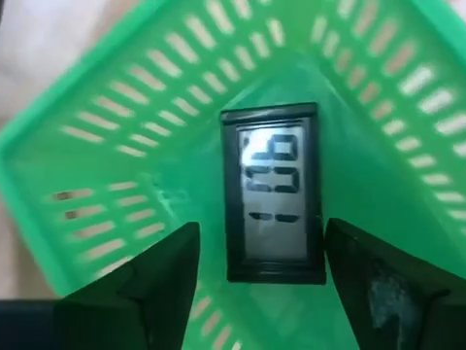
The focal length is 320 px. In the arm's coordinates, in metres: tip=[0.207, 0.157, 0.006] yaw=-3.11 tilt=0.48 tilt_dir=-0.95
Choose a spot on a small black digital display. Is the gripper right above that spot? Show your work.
Small black digital display: pixel (272, 190)
Going straight down, the gripper lands at: (267, 232)
Gap right in the picture ≈ 0.004 m
Gap up in the picture ≈ 0.015 m
Picture right, in the arm's axes = (cos(yaw), sin(yaw)) = (cos(-3.11), sin(-3.11)) = (-1.000, -0.032)
Picture up, in the arm's axes = (-sin(yaw), cos(yaw)) = (0.032, -1.000)
Move = gap right * picture right + gap up * picture up = 0.004 * (-1.000, -0.032) + 0.015 * (0.032, -1.000) = (-0.004, -0.015) m
New position = tip + move = (0.207, 0.157) + (-0.004, -0.015) = (0.203, 0.142) m
Distance to move = sqrt((-0.004)^2 + (-0.015)^2) = 0.016 m
Lined up (within 0.02 m)? 0.016 < 0.02, so yes
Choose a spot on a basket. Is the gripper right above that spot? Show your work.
Basket: pixel (120, 146)
Going straight down, the gripper lands at: (267, 232)
Gap right in the picture ≈ -0.050 m
Gap up in the picture ≈ 0.031 m
Picture right, in the arm's axes = (cos(yaw), sin(yaw)) = (cos(-3.11), sin(-3.11)) = (-1.000, -0.032)
Picture up, in the arm's axes = (-sin(yaw), cos(yaw)) = (0.032, -1.000)
Move = gap right * picture right + gap up * picture up = -0.050 * (-1.000, -0.032) + 0.031 * (0.032, -1.000) = (0.051, -0.029) m
New position = tip + move = (0.207, 0.157) + (0.051, -0.029) = (0.258, 0.128) m
Distance to move = sqrt(0.051^2 + (-0.029)^2) = 0.059 m
Lined up (within 0.02 m)? 0.059 >= 0.02, so no
